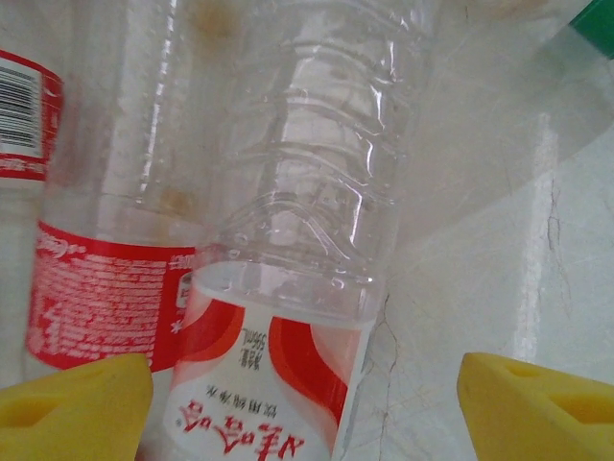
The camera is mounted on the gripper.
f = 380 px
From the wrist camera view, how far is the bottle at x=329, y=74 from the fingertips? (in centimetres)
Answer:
About 12.1 cm
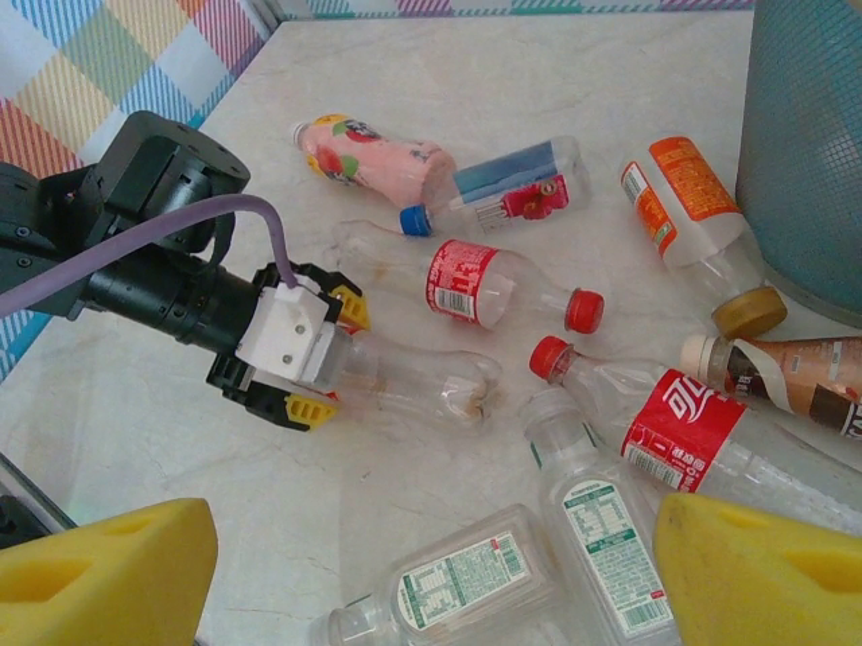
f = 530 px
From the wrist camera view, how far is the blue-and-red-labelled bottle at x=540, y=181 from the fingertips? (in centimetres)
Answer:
About 37.4 cm
